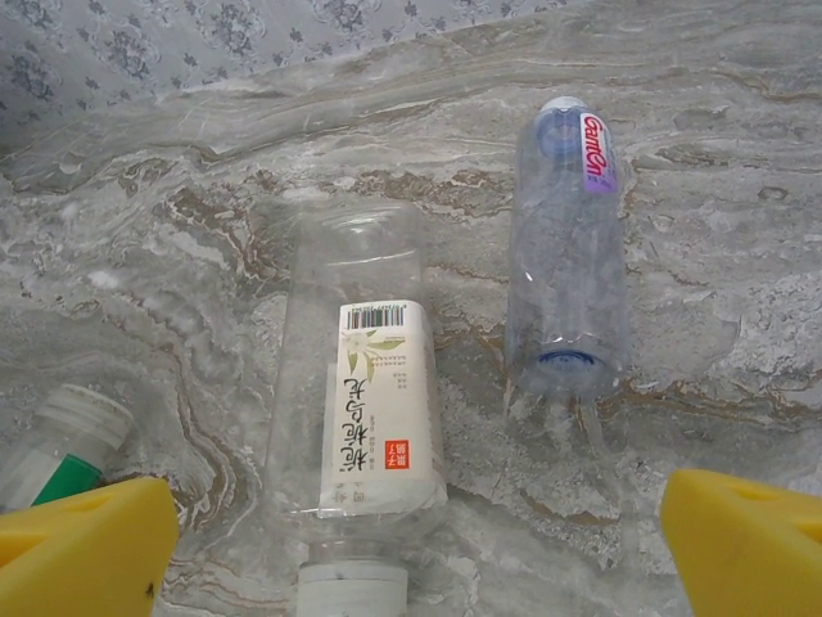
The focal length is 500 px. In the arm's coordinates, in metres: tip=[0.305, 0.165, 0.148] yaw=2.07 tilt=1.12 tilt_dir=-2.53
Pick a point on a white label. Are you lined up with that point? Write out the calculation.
White label: pixel (365, 411)
Spot straight below the gripper: (498, 602)
Gap right in the picture ≈ -0.040 m
Gap up in the picture ≈ 0.060 m
Picture right, in the arm's axes = (cos(yaw), sin(yaw)) = (cos(2.07), sin(2.07)) = (-0.479, 0.878)
Picture up, in the arm's axes = (-sin(yaw), cos(yaw)) = (-0.878, -0.479)
Move = gap right × picture right + gap up × picture up = -0.040 × (-0.479, 0.878) + 0.060 × (-0.878, -0.479) = (-0.034, -0.064) m
New position = tip + move = (0.305, 0.165) + (-0.034, -0.064) = (0.271, 0.101) m
Length of the move = √((-0.034)² + (-0.064)²) = 0.072 m
Lined up (within 0.02 m)? 0.072 ≥ 0.02, so no
